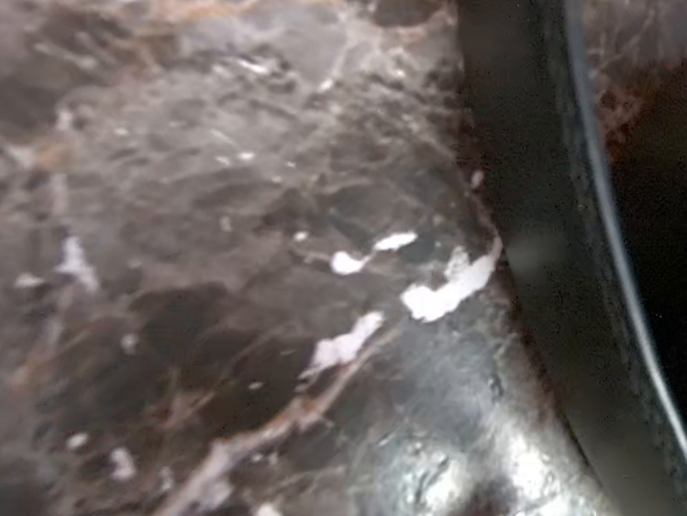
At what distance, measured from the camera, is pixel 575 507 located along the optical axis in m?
0.112

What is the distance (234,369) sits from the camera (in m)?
0.099

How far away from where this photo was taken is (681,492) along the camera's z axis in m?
0.082

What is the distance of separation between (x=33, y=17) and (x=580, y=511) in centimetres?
11.5

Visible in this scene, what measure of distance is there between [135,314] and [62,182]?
1.9cm

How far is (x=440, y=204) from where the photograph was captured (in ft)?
0.341

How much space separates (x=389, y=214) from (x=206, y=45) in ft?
0.115

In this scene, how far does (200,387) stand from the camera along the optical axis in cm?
9.8

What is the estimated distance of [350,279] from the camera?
102 mm

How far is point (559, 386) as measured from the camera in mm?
102

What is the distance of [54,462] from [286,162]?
0.165ft

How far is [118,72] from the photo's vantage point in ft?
0.310

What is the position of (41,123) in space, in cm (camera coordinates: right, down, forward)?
(-3.8, -1.7, 9.3)

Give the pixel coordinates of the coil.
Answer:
(653,401)

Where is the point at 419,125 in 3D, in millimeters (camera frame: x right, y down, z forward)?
(13, -21, 103)
